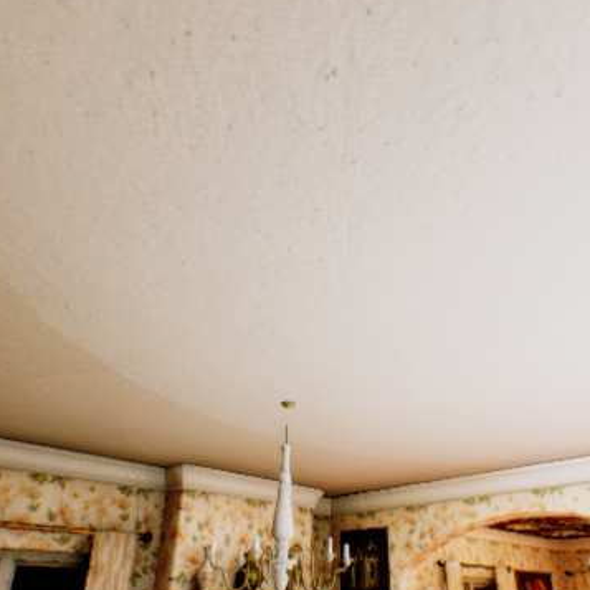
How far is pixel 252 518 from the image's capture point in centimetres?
563

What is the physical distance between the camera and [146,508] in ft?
17.2

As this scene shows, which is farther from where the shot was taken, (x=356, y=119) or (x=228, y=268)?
(x=228, y=268)

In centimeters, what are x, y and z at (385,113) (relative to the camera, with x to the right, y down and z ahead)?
(26, -50, 152)

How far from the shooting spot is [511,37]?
4.31ft

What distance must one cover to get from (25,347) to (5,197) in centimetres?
133

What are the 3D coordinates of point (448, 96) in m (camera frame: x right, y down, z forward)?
(0.42, -0.53, 1.47)

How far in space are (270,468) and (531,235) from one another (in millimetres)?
4185

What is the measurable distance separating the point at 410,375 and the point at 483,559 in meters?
7.51

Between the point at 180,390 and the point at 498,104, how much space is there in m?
2.66

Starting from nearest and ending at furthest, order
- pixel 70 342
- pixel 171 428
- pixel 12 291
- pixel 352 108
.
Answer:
pixel 352 108 → pixel 12 291 → pixel 70 342 → pixel 171 428

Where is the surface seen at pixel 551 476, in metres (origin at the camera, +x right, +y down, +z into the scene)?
(2.49, 1.77, 4.82)

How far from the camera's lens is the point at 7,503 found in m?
4.51

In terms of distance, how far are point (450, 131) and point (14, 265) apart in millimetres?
1788

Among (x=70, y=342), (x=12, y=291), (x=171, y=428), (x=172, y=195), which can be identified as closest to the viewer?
(x=172, y=195)

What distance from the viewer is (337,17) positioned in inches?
51.4

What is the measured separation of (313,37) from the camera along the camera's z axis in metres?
1.35

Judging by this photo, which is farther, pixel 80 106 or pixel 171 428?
pixel 171 428

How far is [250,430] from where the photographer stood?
423cm

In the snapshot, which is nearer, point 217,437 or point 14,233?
point 14,233

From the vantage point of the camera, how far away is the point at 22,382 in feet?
11.3

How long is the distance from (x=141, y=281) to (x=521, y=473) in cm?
437

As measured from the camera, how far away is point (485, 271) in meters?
2.16
